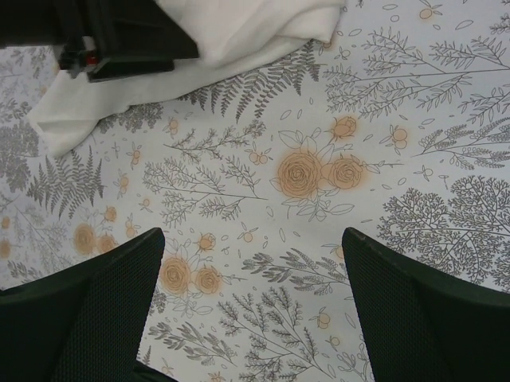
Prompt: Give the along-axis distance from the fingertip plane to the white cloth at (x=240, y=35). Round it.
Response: It's 21 cm.

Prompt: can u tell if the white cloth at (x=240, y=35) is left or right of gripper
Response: From what I can see, left.

